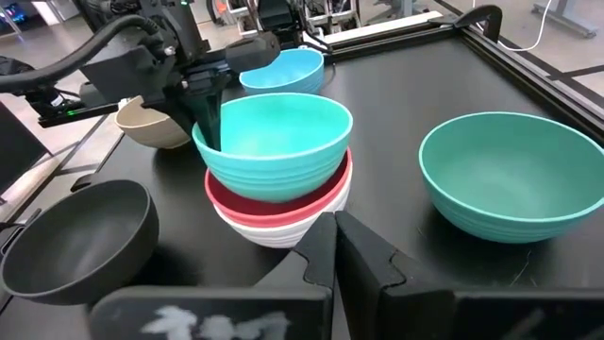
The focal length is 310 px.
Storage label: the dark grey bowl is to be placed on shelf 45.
I need to know which of the spot at (472, 78) and the spot at (21, 67) is farther from the camera. Answer in a sentence.
The spot at (21, 67) sits farther back.
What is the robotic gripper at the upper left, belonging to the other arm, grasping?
It is grasping the rim of a turquoise bowl.
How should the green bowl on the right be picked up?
It should be gripped gently by its rim and lifted while kept level.
Are the camera and the turquoise bowl at (275, 145) more than 300 mm apart? (Y/N)
Y.
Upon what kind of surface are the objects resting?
A black tabletop
How far from the camera would you say the spot at (351, 316) is? Answer in a sentence.
It's roughly 82 mm from the lens.
At what distance from the camera does the white bowl at (284, 229) appear? Tell me briefly.
Somewhere near 262 mm.
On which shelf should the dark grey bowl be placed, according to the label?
The dark grey bowl should be placed on shelf 45.
